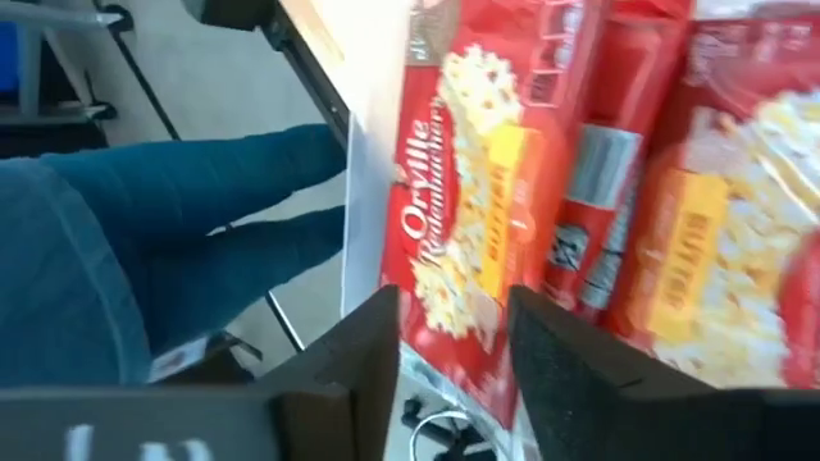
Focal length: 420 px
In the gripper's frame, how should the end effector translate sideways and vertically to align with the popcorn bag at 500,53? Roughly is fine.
Shift 2 cm to the right and 6 cm up.

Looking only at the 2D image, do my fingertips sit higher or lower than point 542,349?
The fingertips are higher in the 2D image.

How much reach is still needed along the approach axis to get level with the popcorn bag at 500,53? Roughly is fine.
Roughly 7 cm ahead of the tips.

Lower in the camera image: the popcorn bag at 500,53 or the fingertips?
The fingertips are lower in the camera image.

